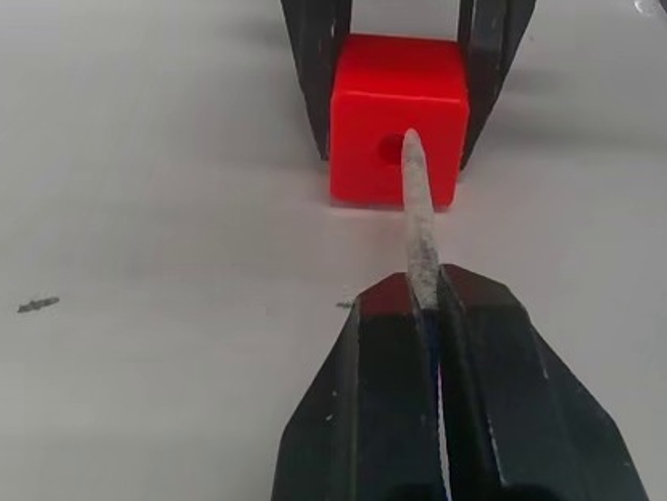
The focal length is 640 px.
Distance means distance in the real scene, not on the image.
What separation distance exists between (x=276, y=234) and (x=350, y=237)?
0.017 m

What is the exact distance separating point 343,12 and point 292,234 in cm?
5.4

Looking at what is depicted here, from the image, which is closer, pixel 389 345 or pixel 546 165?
pixel 389 345

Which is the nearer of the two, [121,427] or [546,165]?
[121,427]

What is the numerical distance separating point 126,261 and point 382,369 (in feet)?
0.282

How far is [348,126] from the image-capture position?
0.132 metres

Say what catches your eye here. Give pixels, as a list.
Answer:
- lace (418, 218)

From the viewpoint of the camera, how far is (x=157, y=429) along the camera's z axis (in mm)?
112

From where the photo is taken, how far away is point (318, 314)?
0.424 feet

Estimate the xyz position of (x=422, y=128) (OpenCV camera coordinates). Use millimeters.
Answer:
(19, -26, 131)

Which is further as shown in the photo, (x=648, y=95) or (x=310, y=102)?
(x=648, y=95)

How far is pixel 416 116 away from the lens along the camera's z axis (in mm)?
129

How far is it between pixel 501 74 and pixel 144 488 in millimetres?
110

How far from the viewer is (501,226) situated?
0.143m

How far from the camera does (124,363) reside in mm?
122

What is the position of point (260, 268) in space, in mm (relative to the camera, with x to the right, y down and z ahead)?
(-16, 4, 138)

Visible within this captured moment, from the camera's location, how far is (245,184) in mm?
155

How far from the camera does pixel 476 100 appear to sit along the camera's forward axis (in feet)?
0.465
